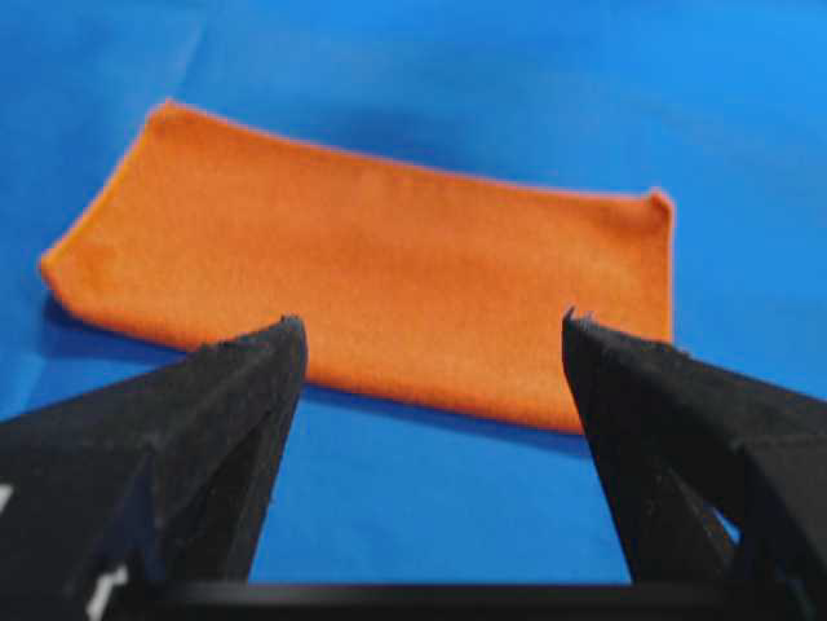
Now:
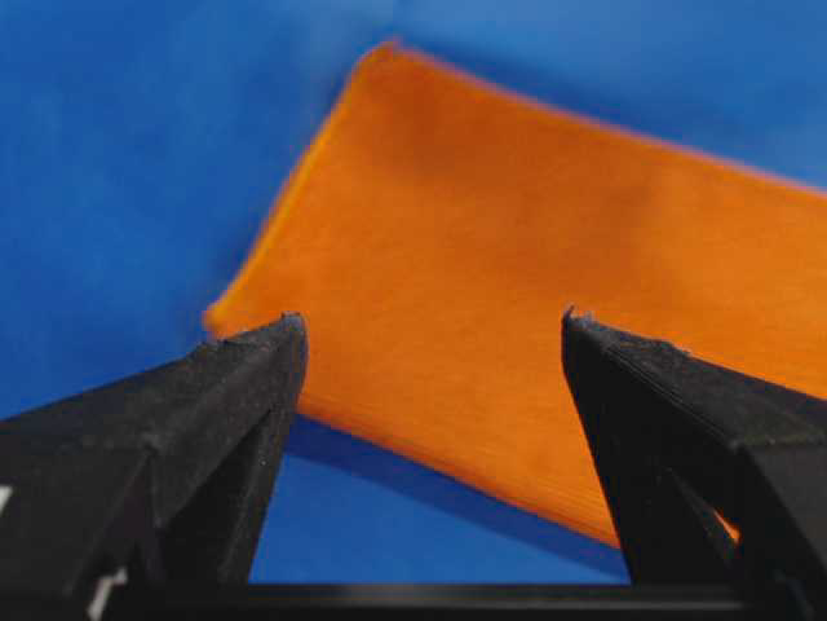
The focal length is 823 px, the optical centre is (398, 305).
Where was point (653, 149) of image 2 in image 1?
[360, 160]
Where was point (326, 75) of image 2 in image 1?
[127, 128]
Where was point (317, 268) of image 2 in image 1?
[122, 242]
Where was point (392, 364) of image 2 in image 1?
[177, 294]
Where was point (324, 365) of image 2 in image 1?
[129, 298]
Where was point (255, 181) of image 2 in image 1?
[76, 194]
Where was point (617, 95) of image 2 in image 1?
[336, 130]
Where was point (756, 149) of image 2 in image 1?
[431, 157]
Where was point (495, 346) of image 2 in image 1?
[250, 278]
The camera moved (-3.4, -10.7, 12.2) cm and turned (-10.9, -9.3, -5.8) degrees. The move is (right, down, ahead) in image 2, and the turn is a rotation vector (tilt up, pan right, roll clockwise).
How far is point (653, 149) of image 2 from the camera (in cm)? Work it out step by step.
In image 1: (360, 160)
Lens distortion: small
Corrected for the turn = (360, 160) rotated by (10.9, 9.3, 5.8) degrees = (520, -7)
Shift in y = -7 - 149 = -156 px
Pixels from centre = -7 - 305 = -312 px
Depth = (focal length * move down - pixels from centre * move ahead) / shift = (823 * (-10.7) - (-312) * 12.2) / (-156) = (-8806.1 - (-3806.4)) / (-156) = -4999.7 / (-156) = 32.0 cm
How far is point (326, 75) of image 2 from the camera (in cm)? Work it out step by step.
In image 1: (127, 128)
Lens distortion: small
Corrected for the turn = (127, 128) rotated by (10.9, 9.3, 5.8) degrees = (284, -56)
Shift in y = -56 - 75 = -131 px
Pixels from centre = -56 - 305 = -361 px
Depth = (focal length * move down - pixels from centre * move ahead) / shift = (823 * (-10.7) - (-361) * 12.2) / (-131) = (-8806.1 - (-4404.2)) / (-131) = -4401.9 / (-131) = 33.6 cm
